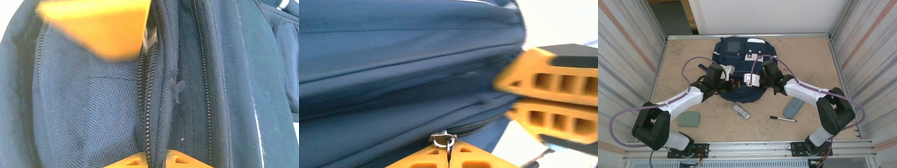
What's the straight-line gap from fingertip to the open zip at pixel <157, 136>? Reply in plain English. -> Distance from the fingertips to the open zip at pixel <157, 136>: 2.0 cm.
